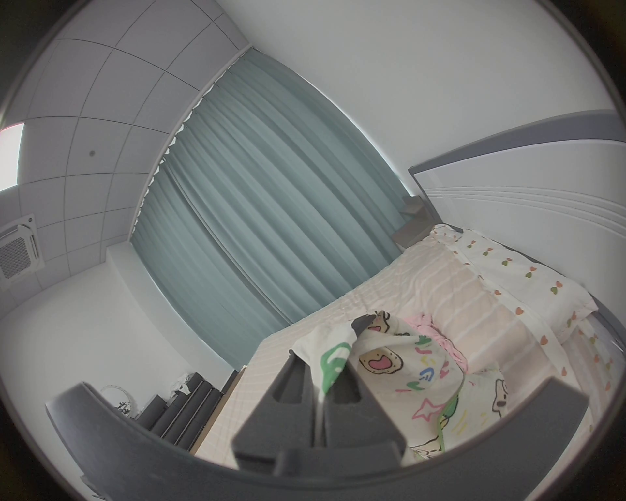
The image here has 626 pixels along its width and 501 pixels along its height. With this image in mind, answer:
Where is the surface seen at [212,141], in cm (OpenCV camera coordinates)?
(-102.2, -111.6, 137.7)

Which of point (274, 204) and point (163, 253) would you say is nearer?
point (274, 204)

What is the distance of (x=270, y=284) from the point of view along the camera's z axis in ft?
5.488

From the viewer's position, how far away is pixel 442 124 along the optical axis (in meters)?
0.419

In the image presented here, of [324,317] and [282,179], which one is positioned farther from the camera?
[282,179]

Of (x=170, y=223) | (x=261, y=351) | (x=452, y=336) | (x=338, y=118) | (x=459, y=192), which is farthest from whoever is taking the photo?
(x=170, y=223)

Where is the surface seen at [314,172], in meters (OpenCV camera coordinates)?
(0.017, -0.662, 1.347)

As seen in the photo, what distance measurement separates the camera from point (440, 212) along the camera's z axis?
89.1 cm

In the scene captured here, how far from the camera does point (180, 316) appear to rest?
214.3cm

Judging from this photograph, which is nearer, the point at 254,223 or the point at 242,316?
the point at 254,223

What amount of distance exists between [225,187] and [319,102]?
45.58 inches

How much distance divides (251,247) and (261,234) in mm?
173

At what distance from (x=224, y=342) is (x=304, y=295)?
1.552 meters

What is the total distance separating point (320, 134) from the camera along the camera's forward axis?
49.33 inches

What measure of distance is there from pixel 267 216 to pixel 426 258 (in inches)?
50.41

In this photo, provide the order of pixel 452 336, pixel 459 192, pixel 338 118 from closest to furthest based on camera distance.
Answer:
pixel 452 336, pixel 459 192, pixel 338 118

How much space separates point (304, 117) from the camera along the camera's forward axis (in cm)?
122.2

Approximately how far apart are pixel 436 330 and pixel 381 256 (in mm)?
1036

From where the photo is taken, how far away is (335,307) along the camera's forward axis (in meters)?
1.220

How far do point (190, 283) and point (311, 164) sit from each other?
2.054 meters

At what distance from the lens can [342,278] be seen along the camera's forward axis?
153.7 centimetres

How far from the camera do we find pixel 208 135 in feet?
4.481

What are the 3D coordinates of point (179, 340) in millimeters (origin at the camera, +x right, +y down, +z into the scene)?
(-1995, 1344, 1939)
